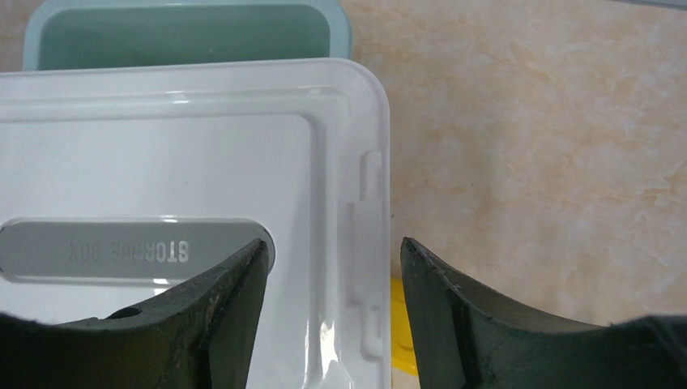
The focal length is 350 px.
Question: Depth of pixel (198, 301) from the viewer?
Answer: about 8.0 cm

Question: Along the viewing direction, how far away is pixel (83, 311)?
Answer: about 19.4 cm

Question: Can you tell how far pixel (452, 228) is from the camera?
Answer: about 33.6 cm

Question: Report the depth value at pixel (189, 76).
Answer: about 19.5 cm

Question: Give me the depth of pixel (10, 151).
Answer: about 20.3 cm

Question: Range to pixel (311, 203)?
Answer: about 18.3 cm

Question: Judging from the image, how far is pixel (452, 228) from pixel (10, 151)?
Answer: about 33.3 cm

Question: Pixel (371, 149) — depth?
Answer: about 17.8 cm

